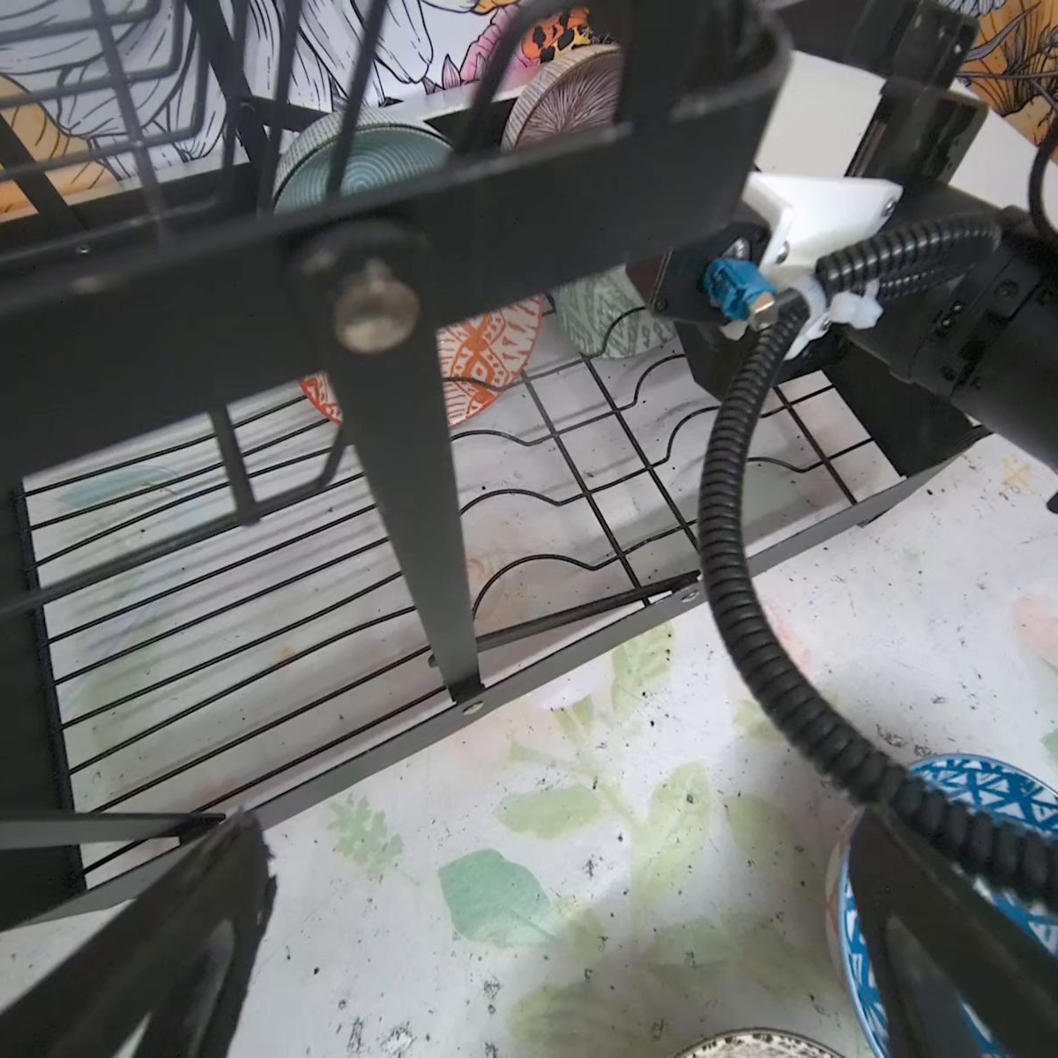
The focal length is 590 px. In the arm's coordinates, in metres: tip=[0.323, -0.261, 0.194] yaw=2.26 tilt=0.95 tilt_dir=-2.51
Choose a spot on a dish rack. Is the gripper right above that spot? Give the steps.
Dish rack: pixel (239, 597)
Where the gripper would land: (524, 845)
Offset right in the image ≈ -0.138 m
Offset up in the image ≈ 0.100 m
Image right, in the arm's axes = (cos(yaw), sin(yaw)) = (cos(2.26), sin(2.26)) = (-0.636, 0.772)
Image up, in the arm's axes = (-sin(yaw), cos(yaw)) = (-0.772, -0.636)
Move = offset right · image right + offset up · image up = -0.138 · (-0.636, 0.772) + 0.100 · (-0.772, -0.636) = (0.011, -0.170) m
Goal = tip + move = (0.323, -0.261) + (0.011, -0.170) = (0.334, -0.431) m
Length of the move = √(0.011² + (-0.170)²) = 0.170 m
Lined up (within 0.02 m)? 0.170 ≥ 0.02, so no
